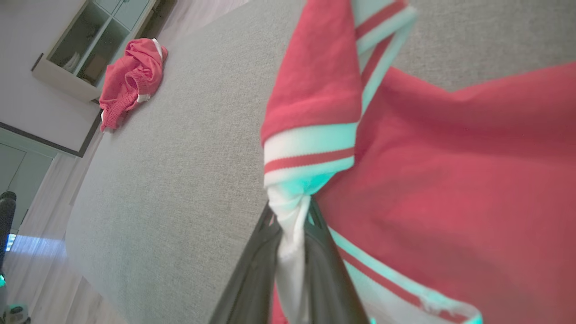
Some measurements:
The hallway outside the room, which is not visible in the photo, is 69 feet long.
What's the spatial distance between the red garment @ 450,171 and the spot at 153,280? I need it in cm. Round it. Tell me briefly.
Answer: Around 26 centimeters, point to point.
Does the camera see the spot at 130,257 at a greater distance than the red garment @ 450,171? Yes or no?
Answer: yes
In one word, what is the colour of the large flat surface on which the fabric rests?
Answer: Grey
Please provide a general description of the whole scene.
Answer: A gripper is holding a piece of striped fabric above a large, flat work surface, with more of the fabric spread out to the right. Another crumpled piece of cloth lies near the far edge of the surface. Part of a room with a wall, a wood-look floor and an open storage unit is visible in the background.
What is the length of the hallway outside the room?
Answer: The hallway outside the room is 69 feet long.
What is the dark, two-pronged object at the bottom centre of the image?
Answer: The gripper's fingers
